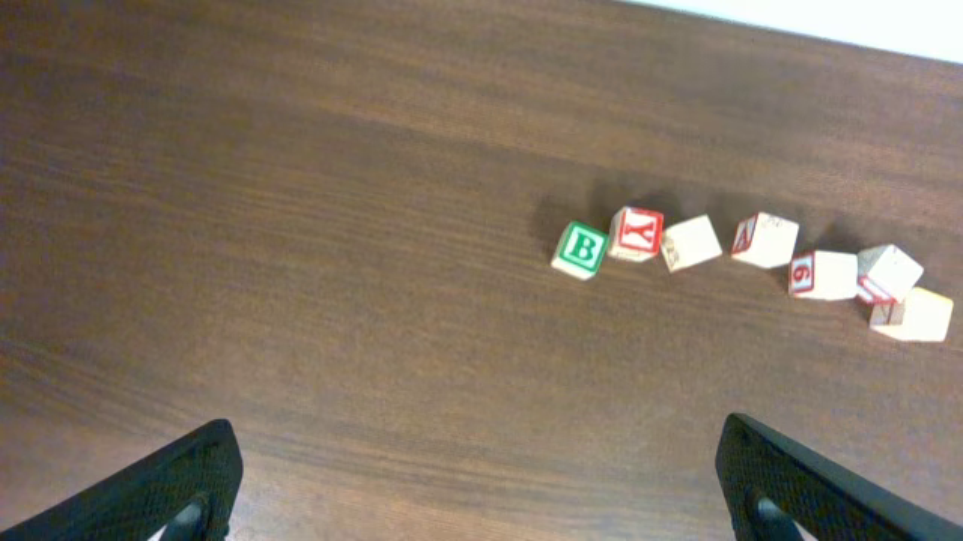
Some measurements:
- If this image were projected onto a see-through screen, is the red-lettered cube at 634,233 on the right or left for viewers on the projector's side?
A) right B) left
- A)
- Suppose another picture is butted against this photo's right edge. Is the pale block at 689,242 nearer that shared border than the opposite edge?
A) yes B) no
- A)
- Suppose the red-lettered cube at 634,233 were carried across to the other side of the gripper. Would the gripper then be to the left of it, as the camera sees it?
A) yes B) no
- B)
